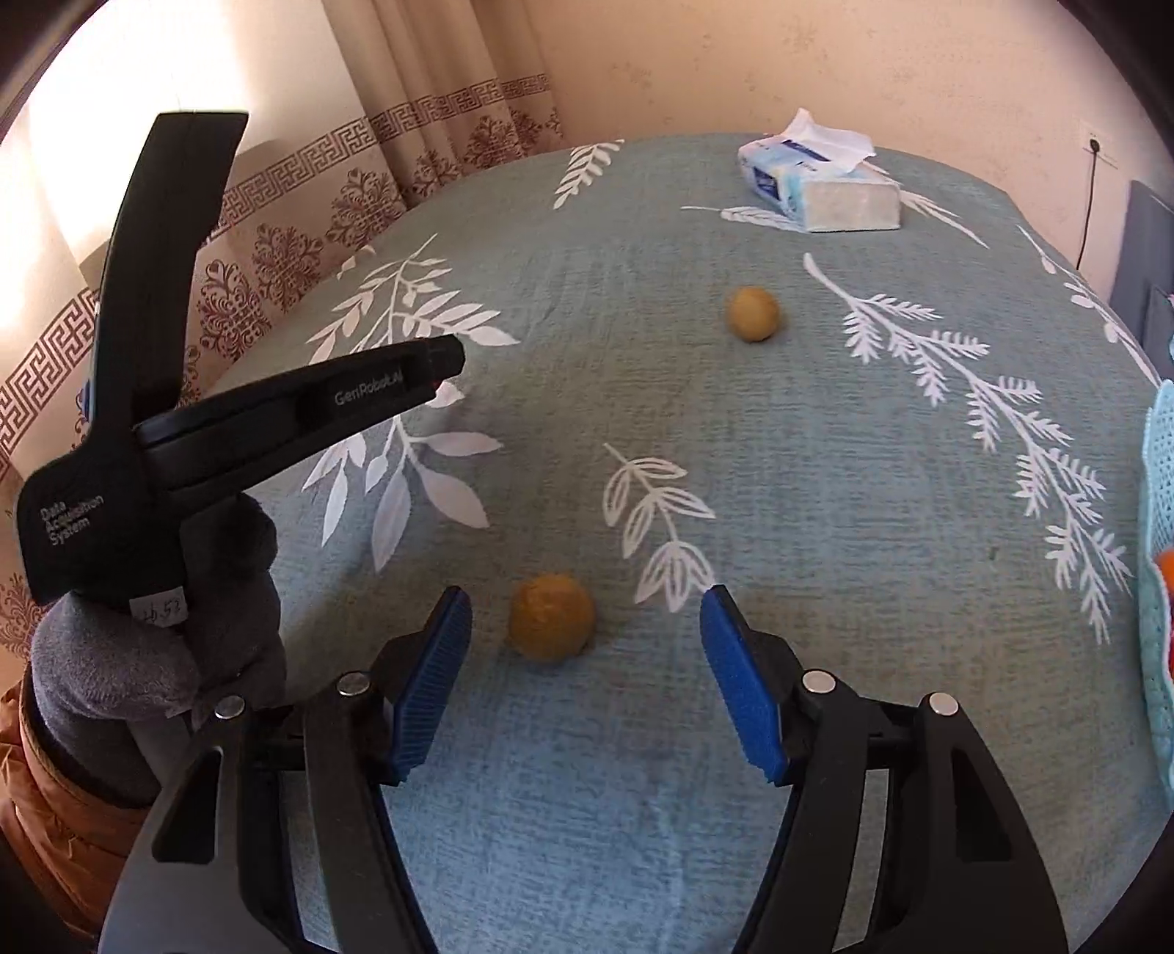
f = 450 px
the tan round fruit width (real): 2.6 centimeters.
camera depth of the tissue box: 23.0 centimeters.
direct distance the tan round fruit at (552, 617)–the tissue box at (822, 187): 31.6 centimeters.
